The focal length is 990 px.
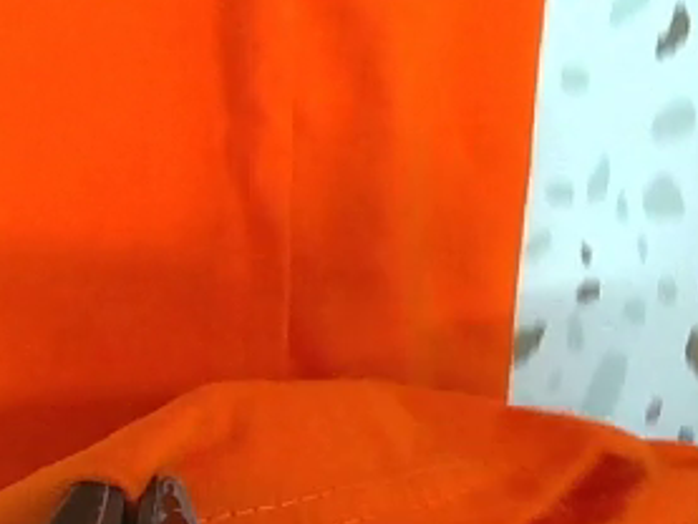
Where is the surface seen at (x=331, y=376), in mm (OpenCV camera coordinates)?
(-5, 32, 275)

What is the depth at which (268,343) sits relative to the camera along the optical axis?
265 millimetres

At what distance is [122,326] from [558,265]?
15.1 centimetres

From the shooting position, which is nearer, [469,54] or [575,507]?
[575,507]

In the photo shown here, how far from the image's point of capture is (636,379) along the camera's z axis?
0.351m

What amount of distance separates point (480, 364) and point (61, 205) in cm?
13.9

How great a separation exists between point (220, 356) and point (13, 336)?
56mm

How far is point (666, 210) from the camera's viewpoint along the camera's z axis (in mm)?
356

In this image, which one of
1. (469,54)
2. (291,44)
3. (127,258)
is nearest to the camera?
(127,258)

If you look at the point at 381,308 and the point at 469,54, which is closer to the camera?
the point at 381,308

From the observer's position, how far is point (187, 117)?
250 millimetres

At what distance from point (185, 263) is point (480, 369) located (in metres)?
0.104

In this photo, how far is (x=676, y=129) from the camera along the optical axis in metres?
0.356

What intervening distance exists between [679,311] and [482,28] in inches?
5.01

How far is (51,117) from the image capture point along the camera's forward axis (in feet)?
0.756

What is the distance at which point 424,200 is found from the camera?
0.954ft

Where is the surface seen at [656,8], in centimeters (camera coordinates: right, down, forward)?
(9.9, -8.2, 34.9)

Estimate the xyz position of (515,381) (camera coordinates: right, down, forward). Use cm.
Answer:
(5.2, 3.8, 32.2)

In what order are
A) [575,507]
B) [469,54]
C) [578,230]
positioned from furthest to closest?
[578,230] → [469,54] → [575,507]

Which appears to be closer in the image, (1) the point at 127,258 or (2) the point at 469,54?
(1) the point at 127,258

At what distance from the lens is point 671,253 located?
1.173ft

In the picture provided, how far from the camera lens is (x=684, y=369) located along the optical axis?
1.196 feet

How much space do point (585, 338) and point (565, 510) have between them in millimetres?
133
